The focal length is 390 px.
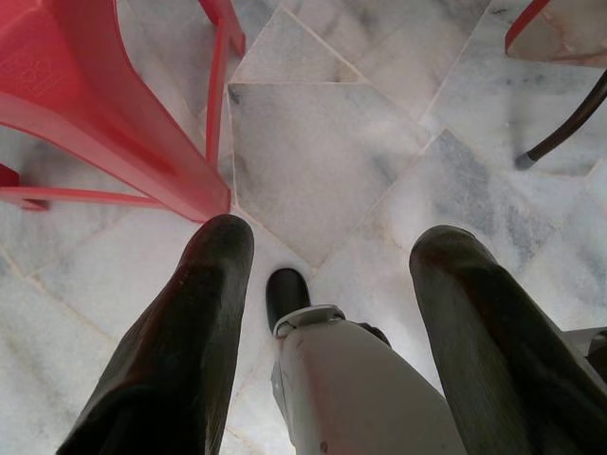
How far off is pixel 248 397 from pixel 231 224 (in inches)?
23.71

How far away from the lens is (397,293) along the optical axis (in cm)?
65.5

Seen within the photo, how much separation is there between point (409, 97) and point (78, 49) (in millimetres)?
563

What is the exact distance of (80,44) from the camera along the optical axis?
0.775 feet

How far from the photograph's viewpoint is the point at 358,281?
0.652m

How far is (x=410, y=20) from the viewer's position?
0.689 metres

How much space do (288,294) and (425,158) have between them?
0.333 meters

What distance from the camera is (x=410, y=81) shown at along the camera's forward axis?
2.237ft

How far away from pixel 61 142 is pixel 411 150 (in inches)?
21.35

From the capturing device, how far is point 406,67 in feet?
2.241

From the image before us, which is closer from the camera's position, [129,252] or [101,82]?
[101,82]

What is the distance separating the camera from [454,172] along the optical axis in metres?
0.676

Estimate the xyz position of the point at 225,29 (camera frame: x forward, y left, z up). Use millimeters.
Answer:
(565, 119, 292)

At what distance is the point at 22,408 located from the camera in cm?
60.9

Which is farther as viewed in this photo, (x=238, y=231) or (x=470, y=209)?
(x=470, y=209)

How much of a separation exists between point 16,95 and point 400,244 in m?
0.560

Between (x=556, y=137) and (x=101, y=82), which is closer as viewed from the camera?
(x=101, y=82)

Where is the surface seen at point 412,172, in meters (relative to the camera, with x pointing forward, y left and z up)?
(0.671, -0.185, 0.097)

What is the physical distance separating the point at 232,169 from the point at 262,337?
0.936 ft

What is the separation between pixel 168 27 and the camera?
2.159 feet

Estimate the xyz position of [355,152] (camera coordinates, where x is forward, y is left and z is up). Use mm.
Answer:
(667, -85, 131)

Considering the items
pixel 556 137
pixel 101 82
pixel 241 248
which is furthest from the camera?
pixel 556 137

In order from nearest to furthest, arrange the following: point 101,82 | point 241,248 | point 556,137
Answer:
point 241,248, point 101,82, point 556,137
